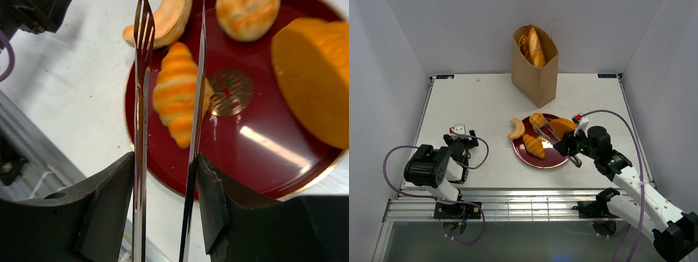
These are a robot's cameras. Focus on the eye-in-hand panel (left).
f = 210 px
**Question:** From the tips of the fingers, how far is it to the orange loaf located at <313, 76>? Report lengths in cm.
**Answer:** 16 cm

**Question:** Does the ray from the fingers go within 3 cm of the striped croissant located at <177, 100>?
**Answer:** no

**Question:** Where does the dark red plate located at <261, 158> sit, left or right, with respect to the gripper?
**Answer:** right

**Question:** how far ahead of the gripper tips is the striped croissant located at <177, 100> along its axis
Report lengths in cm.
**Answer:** 12 cm

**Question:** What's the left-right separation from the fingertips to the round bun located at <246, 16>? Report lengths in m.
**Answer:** 0.09 m right

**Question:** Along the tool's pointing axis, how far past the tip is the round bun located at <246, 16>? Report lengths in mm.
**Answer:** 195 mm

